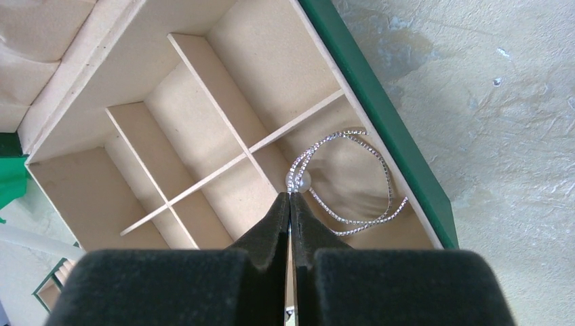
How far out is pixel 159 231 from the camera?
264 mm

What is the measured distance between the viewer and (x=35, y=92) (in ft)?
0.590

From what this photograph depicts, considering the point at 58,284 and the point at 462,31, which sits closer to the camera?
the point at 462,31

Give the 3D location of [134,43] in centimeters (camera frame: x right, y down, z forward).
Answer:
(-8.4, -6.6, 15.4)

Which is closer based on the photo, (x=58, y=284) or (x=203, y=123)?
(x=203, y=123)

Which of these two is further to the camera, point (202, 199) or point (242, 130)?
point (202, 199)

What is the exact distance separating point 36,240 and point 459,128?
26.9 centimetres

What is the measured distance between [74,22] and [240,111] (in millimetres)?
94

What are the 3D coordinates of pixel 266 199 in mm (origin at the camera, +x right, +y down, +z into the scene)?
(-19, 22, 208)

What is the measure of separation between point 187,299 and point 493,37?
0.167 metres

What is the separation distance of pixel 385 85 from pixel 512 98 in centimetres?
6.0

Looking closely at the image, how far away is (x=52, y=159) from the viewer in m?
0.220

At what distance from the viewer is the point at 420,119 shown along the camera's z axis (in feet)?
0.523

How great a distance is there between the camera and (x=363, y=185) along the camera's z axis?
178 mm

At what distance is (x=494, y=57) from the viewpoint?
139 millimetres

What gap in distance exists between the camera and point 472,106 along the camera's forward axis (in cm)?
14.9

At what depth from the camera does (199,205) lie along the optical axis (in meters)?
0.220

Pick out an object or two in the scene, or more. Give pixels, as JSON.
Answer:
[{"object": "hoop", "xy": [293, 172]}]
